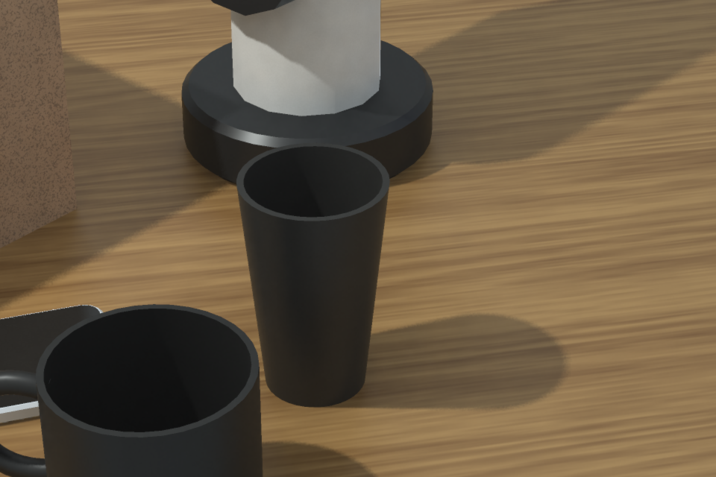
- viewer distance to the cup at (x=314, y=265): 746 millimeters
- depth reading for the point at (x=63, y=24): 1125 millimeters
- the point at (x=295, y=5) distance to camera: 917 millimeters
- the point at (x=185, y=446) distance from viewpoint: 665 millimeters
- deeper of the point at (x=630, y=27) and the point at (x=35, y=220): The point at (x=630, y=27)
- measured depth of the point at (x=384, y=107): 960 millimeters
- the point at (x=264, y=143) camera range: 932 millimeters
